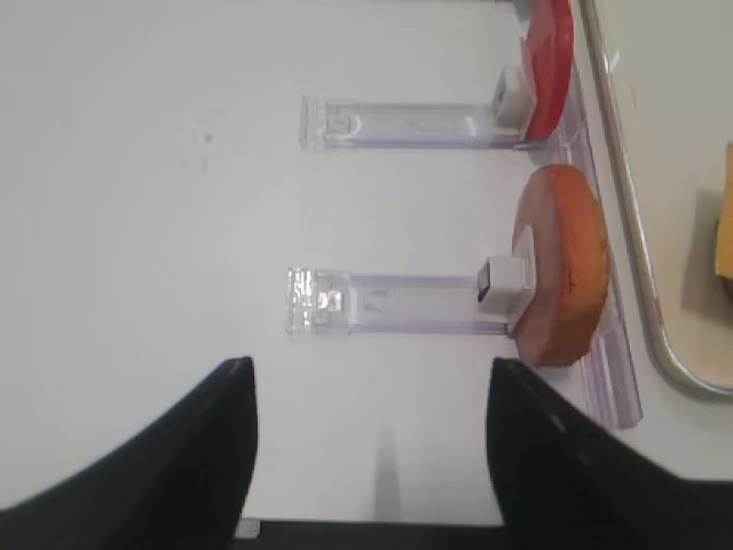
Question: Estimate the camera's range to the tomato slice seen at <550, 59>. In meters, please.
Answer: about 0.314 meters

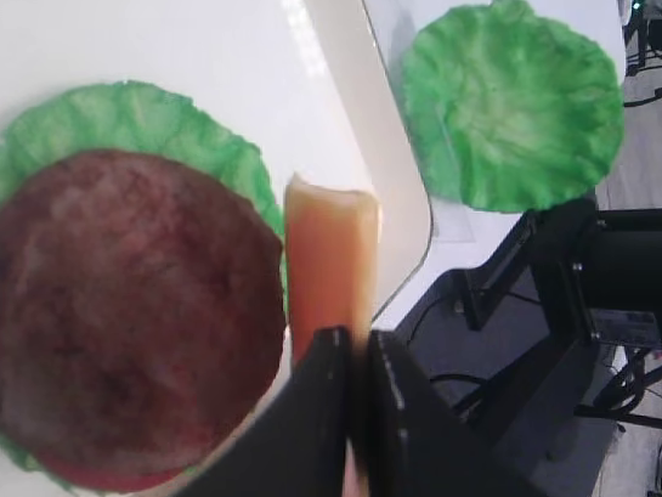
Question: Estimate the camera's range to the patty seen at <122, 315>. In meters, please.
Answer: about 0.158 meters

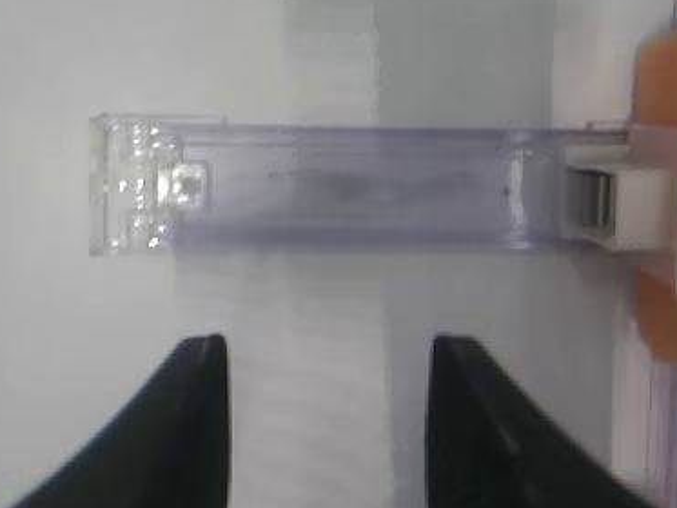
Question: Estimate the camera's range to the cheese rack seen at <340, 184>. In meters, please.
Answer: about 0.257 meters

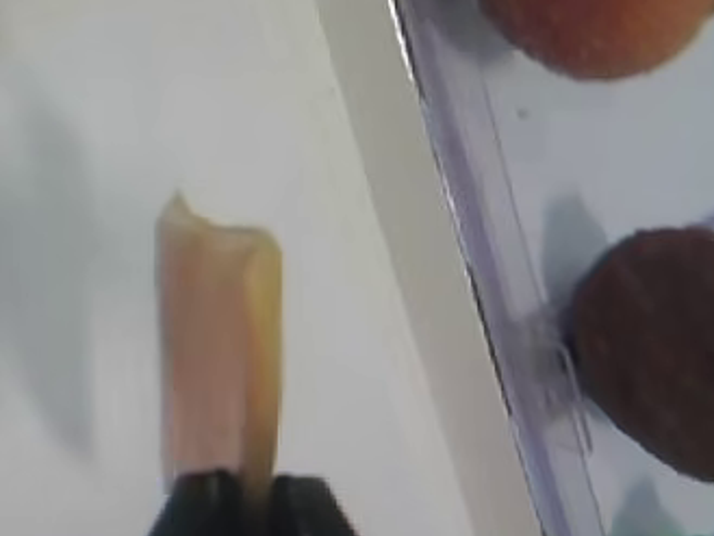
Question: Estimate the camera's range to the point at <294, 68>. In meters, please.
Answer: about 0.305 meters

